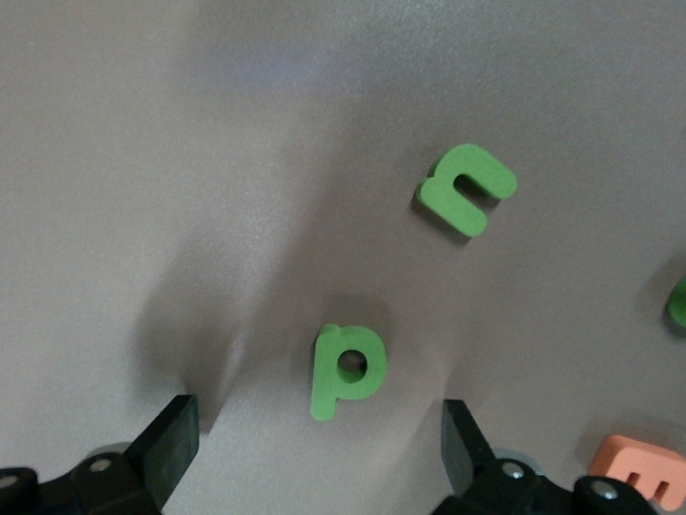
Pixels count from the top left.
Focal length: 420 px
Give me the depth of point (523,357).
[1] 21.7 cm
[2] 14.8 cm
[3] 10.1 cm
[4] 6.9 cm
[2]

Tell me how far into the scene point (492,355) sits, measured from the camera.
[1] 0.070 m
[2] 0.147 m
[2]

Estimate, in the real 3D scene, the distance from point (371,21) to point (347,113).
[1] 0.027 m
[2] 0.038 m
[1]

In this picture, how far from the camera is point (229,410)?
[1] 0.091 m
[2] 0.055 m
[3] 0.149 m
[3]

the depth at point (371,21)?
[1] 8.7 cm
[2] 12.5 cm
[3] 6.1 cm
[2]

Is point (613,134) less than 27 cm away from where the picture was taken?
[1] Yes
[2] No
[1]

